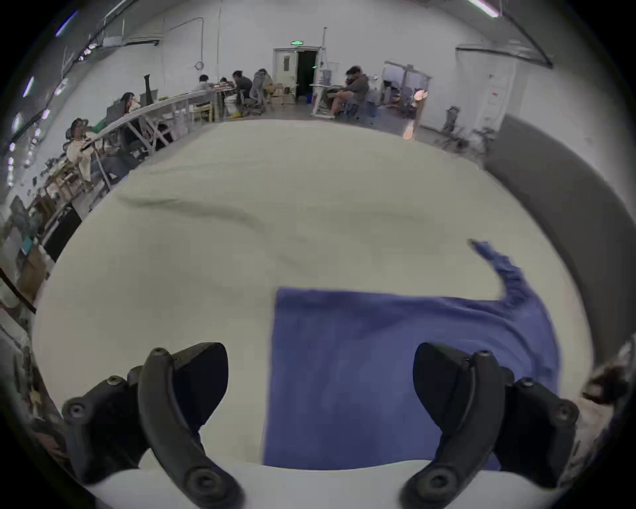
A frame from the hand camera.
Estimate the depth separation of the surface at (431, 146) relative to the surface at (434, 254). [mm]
614mm
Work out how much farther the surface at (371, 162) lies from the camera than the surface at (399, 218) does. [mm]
184mm
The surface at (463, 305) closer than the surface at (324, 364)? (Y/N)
N
